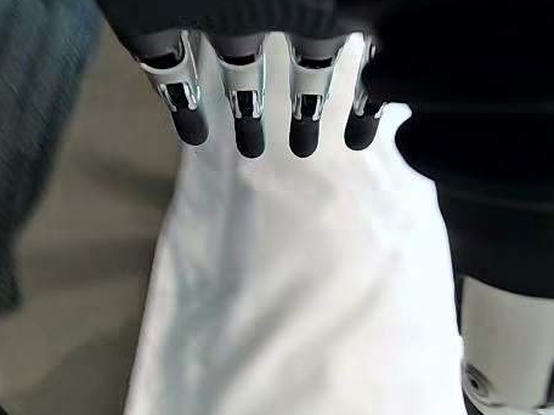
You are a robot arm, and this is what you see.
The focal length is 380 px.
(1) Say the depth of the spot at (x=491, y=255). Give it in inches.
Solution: ~2.4 inches
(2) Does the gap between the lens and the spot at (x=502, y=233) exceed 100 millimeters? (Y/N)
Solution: N
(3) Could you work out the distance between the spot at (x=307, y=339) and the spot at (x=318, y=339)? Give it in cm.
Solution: ~0.7 centimeters
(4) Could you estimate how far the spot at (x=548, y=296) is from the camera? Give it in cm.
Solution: ~5.8 centimeters
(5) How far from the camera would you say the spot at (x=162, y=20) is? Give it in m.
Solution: ~0.080 meters
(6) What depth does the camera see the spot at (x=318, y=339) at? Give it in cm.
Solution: ~24.4 centimeters
